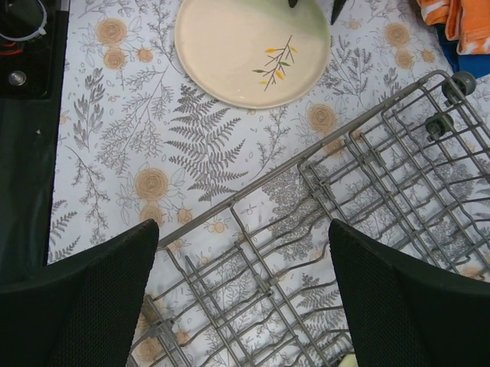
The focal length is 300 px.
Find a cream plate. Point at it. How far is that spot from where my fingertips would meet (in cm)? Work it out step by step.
Where the fingertips would meet: pixel (242, 225), depth ≈ 14.9 cm
Cream plate: pixel (256, 53), depth ≈ 41.1 cm
Forward = object depth - fingertip depth = 41.1 - 14.9 = 26.2 cm
Right of the fingertips ≈ 1.6 cm
Down from the fingertips ≈ -20.2 cm
Total distance = √(forward² + right² + down²) = √(26.2² + 1.6² + (-20.2)²) = 33.1 cm
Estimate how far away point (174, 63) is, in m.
0.40
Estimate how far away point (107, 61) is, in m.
0.39
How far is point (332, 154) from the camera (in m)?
0.39
